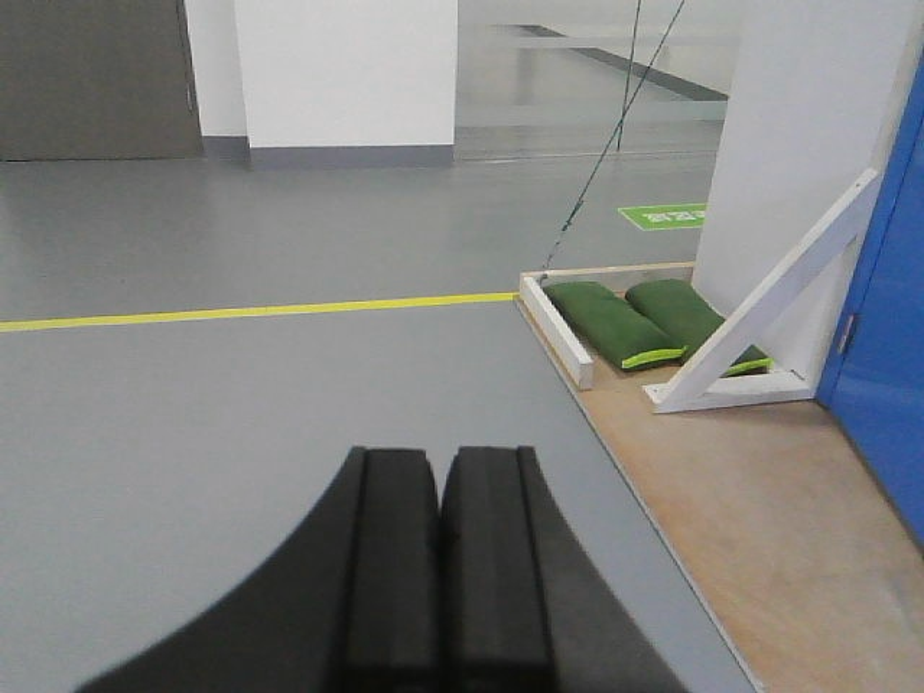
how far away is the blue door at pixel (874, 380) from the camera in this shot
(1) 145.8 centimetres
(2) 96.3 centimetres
1
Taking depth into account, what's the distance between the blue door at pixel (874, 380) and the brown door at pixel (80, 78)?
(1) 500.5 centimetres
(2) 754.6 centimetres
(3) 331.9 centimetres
3
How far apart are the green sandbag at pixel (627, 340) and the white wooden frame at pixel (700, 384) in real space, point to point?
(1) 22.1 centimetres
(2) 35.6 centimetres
1
